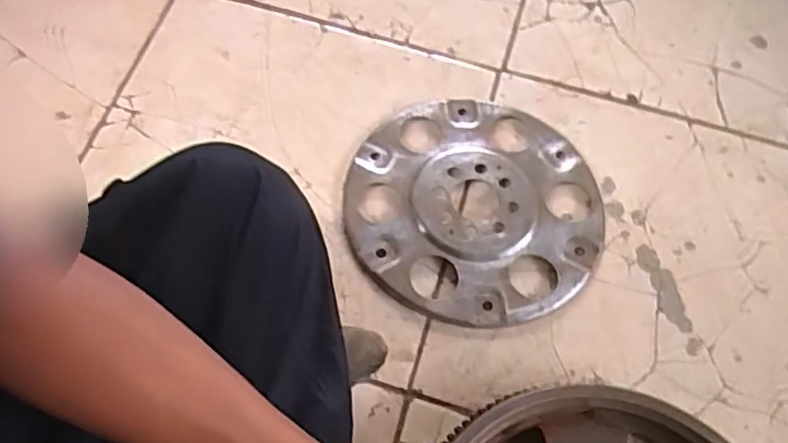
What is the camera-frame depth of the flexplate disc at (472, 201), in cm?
71.3
